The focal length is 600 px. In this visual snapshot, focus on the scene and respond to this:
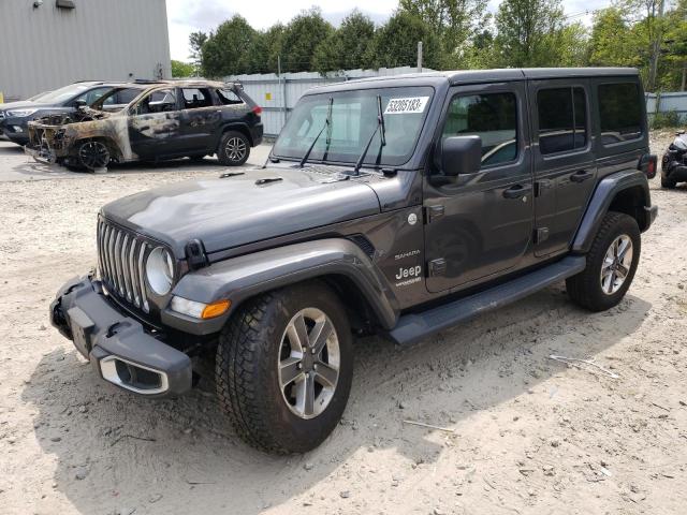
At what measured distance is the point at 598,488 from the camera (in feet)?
9.32

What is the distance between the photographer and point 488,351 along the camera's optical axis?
4.27m

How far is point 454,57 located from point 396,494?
2508cm

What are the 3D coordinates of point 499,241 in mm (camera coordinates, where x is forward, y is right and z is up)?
(3982, 1040, 104)

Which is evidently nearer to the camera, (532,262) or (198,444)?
(198,444)

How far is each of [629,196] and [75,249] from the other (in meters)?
5.60

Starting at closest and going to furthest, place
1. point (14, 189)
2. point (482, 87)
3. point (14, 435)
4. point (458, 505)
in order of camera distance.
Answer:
point (458, 505), point (14, 435), point (482, 87), point (14, 189)

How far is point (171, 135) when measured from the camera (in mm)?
11977

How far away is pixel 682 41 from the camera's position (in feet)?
84.3

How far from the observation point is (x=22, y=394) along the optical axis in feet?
11.9

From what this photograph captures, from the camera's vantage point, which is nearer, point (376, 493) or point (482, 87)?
point (376, 493)

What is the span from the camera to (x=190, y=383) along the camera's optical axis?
267 centimetres

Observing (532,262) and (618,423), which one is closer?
(618,423)

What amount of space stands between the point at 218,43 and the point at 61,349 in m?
31.9

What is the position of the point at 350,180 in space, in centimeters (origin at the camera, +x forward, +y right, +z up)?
(348, 4, 45)

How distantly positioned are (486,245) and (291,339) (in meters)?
1.59

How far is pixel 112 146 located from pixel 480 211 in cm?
962

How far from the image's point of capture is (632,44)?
84.2 ft

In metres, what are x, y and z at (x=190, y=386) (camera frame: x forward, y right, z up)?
(2.67, -0.68, -0.58)

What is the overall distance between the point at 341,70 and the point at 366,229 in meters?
19.7

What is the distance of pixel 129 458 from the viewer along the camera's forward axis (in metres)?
3.07

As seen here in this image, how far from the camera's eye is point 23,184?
10.1m

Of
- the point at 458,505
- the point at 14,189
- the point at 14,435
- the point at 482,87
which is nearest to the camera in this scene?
the point at 458,505
